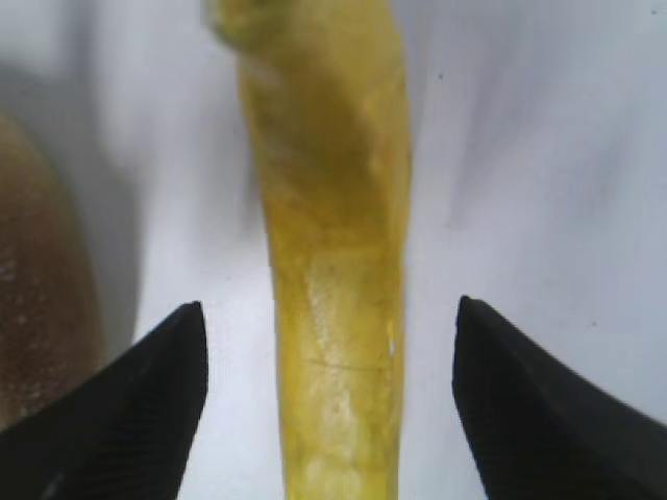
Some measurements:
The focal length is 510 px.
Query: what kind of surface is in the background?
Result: a plain, pale whitish-grey surface
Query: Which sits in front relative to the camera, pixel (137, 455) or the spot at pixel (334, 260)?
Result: pixel (137, 455)
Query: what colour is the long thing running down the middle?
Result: it's a mustard yellow.
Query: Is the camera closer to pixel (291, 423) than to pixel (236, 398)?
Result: yes
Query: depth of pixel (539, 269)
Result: 6.6 inches
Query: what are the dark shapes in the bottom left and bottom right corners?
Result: they look like the black fingertips of the gripper.
